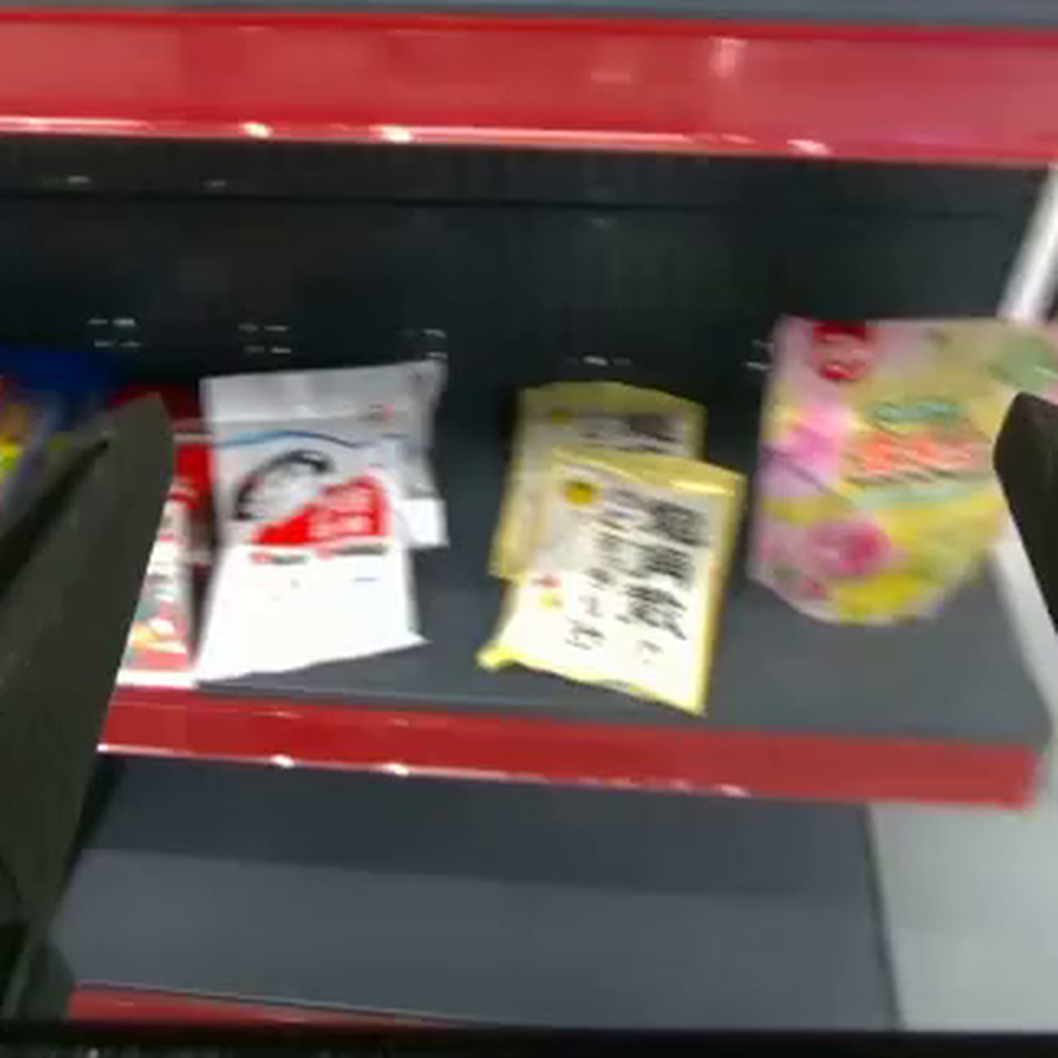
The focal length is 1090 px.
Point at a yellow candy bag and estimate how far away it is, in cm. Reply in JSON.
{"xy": [618, 586], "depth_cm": 69.3}
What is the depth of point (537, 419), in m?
0.811
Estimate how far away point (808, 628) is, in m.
0.702
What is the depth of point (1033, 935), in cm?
111.8
